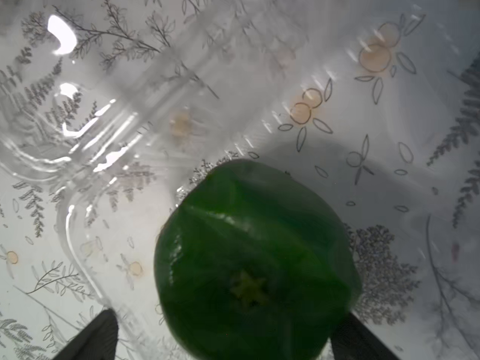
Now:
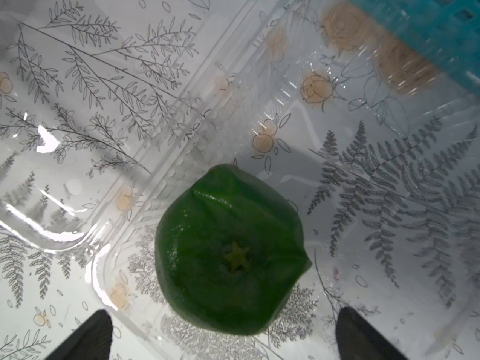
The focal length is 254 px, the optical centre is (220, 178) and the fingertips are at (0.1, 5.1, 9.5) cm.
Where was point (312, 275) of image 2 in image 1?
[418, 248]
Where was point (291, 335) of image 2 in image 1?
[376, 317]
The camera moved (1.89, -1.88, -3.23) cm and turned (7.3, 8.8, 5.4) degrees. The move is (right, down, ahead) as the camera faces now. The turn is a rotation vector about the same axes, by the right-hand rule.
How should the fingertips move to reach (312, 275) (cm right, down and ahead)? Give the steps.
Match in image 1: (418, 248)
Lens distortion: small
Corrected for the turn = (418, 248) rotated by (-7.3, -8.8, -5.4) degrees = (374, 259)
Shift in x = 374 - 312 = 62 px
Pixels from centre = 374 - 220 = 154 px
Depth = (focal length · move right - pixels from centre · move ahead) / shift = (254 · 1.89 - 154 · (-3.23)) / 62 = (480.06 - (-497.42)) / 62 = 977.48 / 62 = 15.8 cm
Right of the camera ≈ 5.7 cm
Down from the camera ≈ 5.7 cm
Offset = (right, down, depth) - fingertips = (5.7, 5.7, 15.8) - (0.1, 5.1, 9.5) = (5.6, 0.6, 6.3) cm
Between the fingers? no
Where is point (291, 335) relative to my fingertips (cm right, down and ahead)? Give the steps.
Match in image 1: (376, 317)
Lens distortion: small
Corrected for the turn = (376, 317) rotated by (-7.3, -8.8, -5.4) degrees = (349, 334)
Shift in x = 349 - 291 = 58 px
Pixels from centre = 349 - 220 = 129 px
Depth = (focal length · move right - pixels from centre · move ahead) / shift = (254 · 1.89 - 129 · (-3.23)) / 58 = (480.06 - (-416.67)) / 58 = 896.73 / 58 = 15.5 cm
Right of the camera ≈ 4.4 cm
Down from the camera ≈ 8.9 cm
Offset = (right, down, depth) - fingertips = (4.4, 8.9, 15.5) - (0.1, 5.1, 9.5) = (4.3, 3.8, 6.0) cm
Between the fingers? no
